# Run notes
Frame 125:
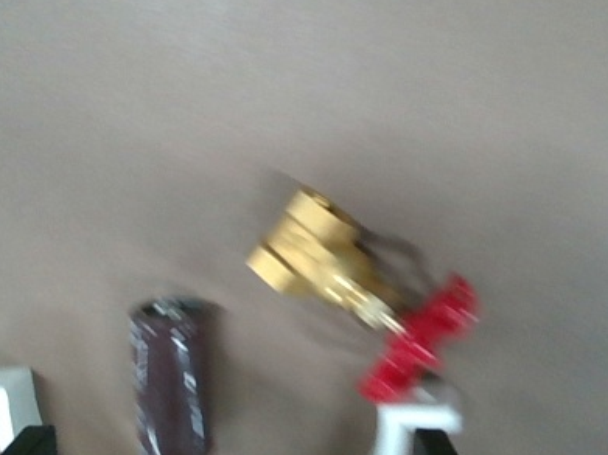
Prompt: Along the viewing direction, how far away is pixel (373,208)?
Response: Roughly 22.7cm.

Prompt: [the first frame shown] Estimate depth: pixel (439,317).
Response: About 18.8cm.

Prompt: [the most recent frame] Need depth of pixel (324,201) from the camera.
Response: Roughly 21.7cm.

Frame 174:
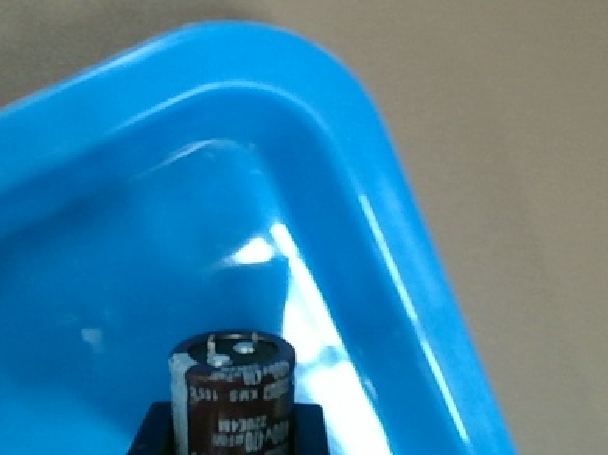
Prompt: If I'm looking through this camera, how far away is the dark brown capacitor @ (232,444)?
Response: It's roughly 13.0cm from the lens.

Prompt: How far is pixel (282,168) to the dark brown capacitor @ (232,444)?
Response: The distance is about 6.6cm.

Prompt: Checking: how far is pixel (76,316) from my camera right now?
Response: Roughly 14.9cm from the viewpoint.

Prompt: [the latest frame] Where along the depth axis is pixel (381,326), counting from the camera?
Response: About 15.3cm from the camera.

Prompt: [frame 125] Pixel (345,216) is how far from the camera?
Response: Around 22.6cm.

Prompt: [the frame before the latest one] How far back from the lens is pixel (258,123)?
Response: It's 22.6cm away.

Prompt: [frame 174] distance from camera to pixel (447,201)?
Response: Roughly 17.4cm from the viewpoint.

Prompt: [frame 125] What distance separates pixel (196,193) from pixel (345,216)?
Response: I'd say 5.8cm.

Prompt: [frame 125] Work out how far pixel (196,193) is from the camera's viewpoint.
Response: It's roughly 23.3cm from the lens.

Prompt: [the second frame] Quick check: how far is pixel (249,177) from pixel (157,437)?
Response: About 6.7cm.

